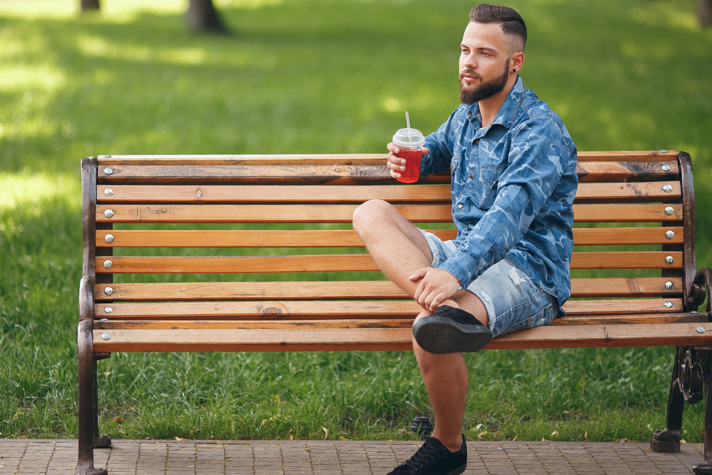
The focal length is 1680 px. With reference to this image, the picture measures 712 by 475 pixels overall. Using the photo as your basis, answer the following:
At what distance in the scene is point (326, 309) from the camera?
6923mm

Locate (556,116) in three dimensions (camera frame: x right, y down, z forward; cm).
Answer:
(79, -48, 660)

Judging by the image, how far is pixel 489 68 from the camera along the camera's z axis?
6.60 m

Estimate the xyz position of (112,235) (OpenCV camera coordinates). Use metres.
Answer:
(-1.02, -0.01, 7.04)

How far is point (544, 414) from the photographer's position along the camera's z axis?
26.3 ft

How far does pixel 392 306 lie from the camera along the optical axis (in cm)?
703

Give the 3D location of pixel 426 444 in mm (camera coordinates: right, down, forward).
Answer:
(277, 806, 6552)

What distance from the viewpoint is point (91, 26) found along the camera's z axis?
31.9 m

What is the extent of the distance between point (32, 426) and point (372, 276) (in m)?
3.96

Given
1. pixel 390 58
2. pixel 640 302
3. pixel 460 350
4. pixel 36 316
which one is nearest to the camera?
pixel 460 350

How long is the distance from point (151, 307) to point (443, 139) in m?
1.48

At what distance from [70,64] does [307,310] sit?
56.2ft

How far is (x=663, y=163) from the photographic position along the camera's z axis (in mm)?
7522

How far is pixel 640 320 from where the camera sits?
6825 mm

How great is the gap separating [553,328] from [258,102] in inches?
555

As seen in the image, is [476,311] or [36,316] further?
[36,316]

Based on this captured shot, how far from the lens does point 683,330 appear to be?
6.57 m

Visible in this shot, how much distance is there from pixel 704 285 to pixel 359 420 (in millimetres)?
1708

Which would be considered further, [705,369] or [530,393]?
[530,393]

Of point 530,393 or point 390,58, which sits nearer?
point 530,393

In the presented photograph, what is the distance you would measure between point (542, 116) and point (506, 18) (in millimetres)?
405

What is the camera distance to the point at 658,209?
7.50 meters

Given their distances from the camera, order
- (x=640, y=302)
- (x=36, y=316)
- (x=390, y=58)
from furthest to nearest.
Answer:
1. (x=390, y=58)
2. (x=36, y=316)
3. (x=640, y=302)
